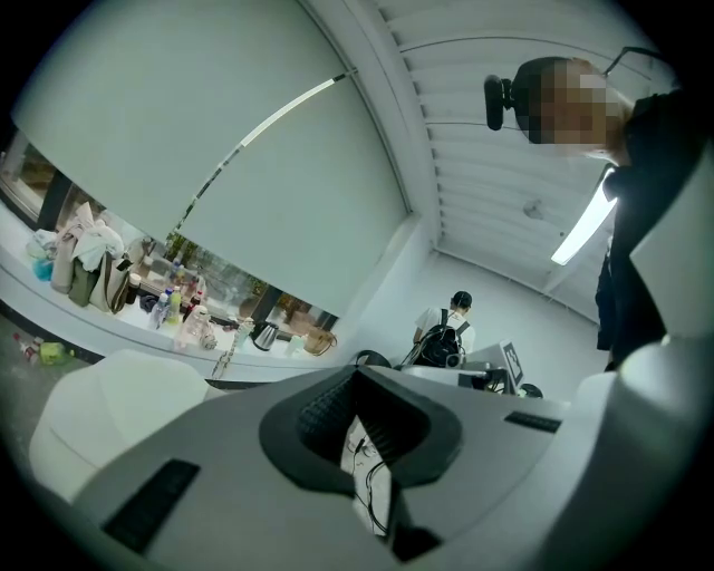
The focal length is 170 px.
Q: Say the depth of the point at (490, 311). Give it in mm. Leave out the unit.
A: 2207
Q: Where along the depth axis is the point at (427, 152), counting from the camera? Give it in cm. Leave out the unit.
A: 142.5
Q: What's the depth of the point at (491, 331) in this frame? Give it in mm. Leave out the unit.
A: 2114
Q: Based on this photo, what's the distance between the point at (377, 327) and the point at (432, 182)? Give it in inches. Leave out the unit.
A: 79.0
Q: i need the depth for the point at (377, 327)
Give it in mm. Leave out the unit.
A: 2336
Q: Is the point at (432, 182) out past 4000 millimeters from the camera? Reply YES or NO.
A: NO
